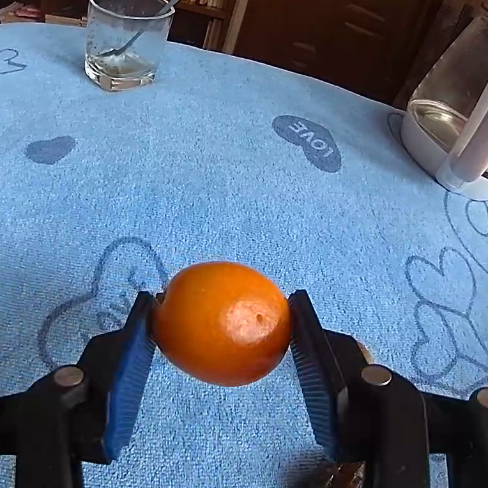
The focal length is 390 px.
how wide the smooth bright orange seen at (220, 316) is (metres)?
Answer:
0.038 m.
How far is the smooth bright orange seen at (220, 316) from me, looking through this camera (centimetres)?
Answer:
9.8 cm.
